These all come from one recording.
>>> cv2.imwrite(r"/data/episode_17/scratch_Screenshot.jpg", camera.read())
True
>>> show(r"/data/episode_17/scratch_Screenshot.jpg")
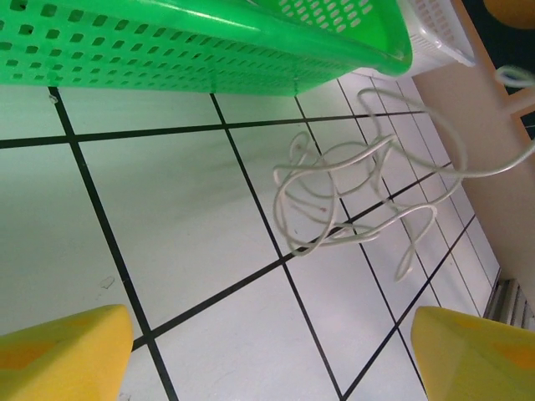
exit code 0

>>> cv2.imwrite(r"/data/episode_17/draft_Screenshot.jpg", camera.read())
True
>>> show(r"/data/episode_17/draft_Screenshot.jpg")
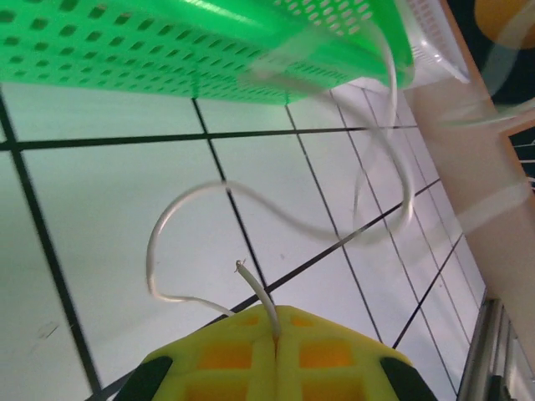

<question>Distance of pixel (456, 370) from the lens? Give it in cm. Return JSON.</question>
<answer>{"estimate_cm": 35.7}</answer>
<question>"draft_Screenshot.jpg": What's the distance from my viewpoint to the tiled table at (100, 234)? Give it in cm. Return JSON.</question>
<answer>{"estimate_cm": 13.9}</answer>
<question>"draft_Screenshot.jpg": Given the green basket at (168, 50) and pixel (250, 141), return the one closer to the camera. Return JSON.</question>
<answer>{"estimate": "green basket at (168, 50)"}</answer>
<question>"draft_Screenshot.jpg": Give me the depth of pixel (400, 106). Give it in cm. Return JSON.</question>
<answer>{"estimate_cm": 54.1}</answer>
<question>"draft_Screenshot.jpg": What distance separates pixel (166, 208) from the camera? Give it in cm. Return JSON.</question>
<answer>{"estimate_cm": 16.1}</answer>
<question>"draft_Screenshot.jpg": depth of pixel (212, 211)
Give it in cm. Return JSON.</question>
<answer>{"estimate_cm": 18.7}</answer>
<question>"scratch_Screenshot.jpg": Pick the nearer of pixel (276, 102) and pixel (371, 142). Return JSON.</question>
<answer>{"estimate": "pixel (276, 102)"}</answer>
